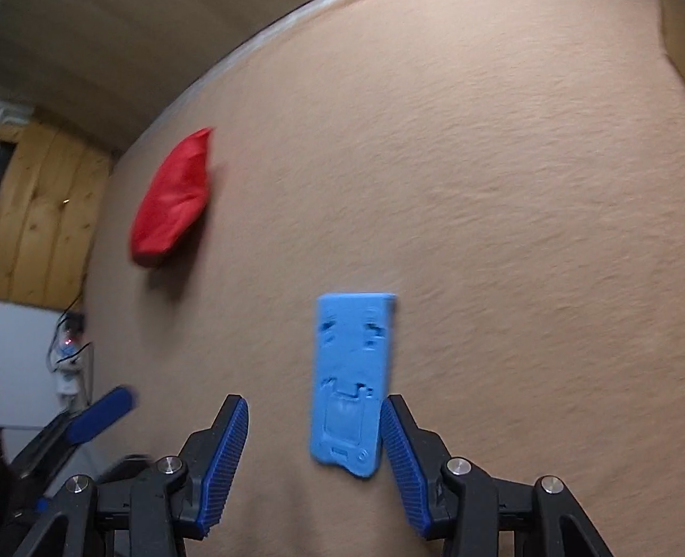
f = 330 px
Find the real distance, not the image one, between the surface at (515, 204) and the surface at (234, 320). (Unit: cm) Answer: 16.4 cm.
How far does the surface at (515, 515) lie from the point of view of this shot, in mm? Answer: 56 mm.
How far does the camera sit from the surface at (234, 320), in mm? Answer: 192 mm.
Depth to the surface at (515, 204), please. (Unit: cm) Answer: 11.1 cm.
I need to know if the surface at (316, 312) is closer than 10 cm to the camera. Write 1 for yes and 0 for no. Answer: 0
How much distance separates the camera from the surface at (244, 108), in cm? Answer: 25.0 cm.
